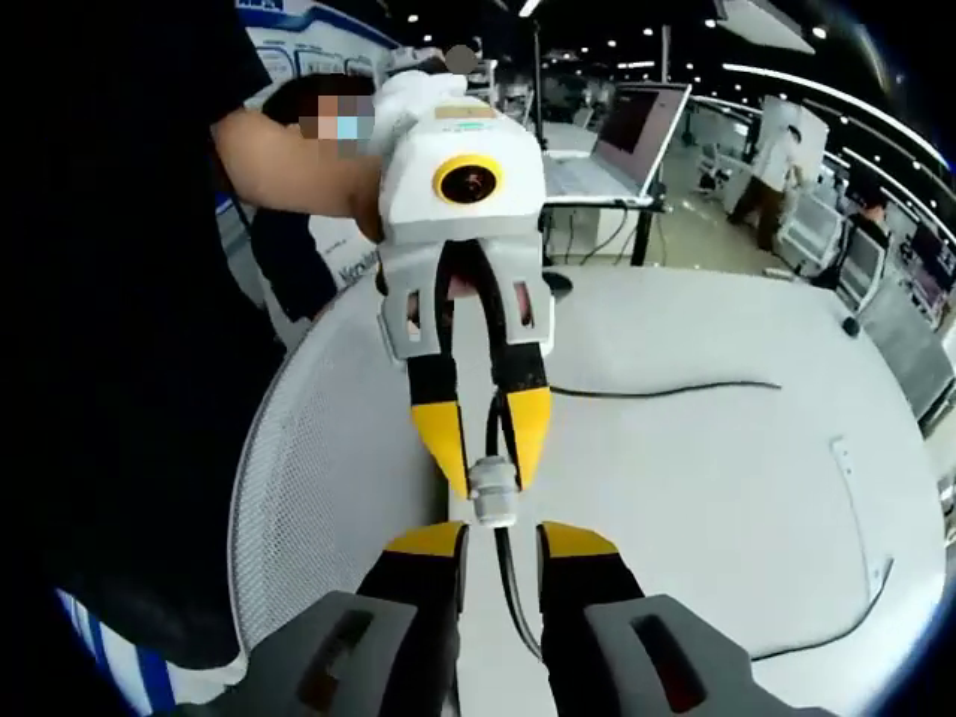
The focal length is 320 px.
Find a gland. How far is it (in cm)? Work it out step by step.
Position in the image: (492, 492)
Edges: (470, 494), (517, 490)
Apparent span = sqrt((517 - 470)^2 + (494 - 490)^2) = 47 px
Physical span: about 2.1 cm
Distance from the camera = focal length * physical span / apparent span = 320 * 2.1 / 47 = 14.3 cm
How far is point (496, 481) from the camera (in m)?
0.13
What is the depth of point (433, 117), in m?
0.09
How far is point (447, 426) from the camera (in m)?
0.14
